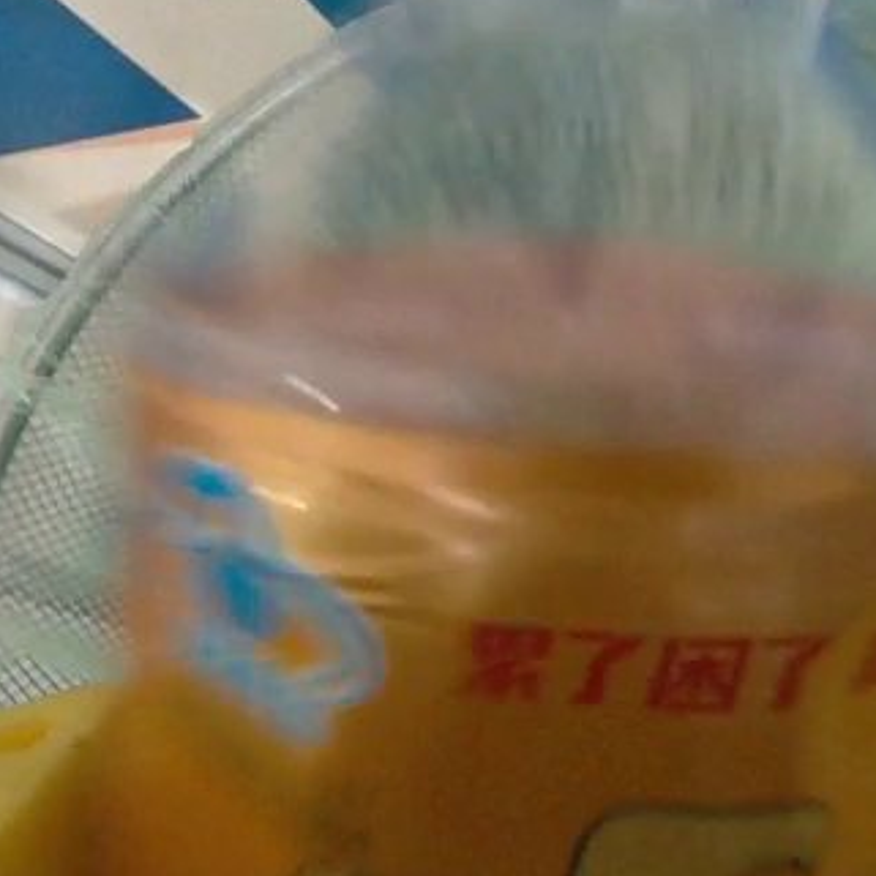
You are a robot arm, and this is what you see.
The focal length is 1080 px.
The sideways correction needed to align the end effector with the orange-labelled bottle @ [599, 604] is 0.4 centimetres right.
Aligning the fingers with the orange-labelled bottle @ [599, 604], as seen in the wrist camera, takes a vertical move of 2.9 centimetres up.
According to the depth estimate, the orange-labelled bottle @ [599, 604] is 6.5 centimetres from the camera.
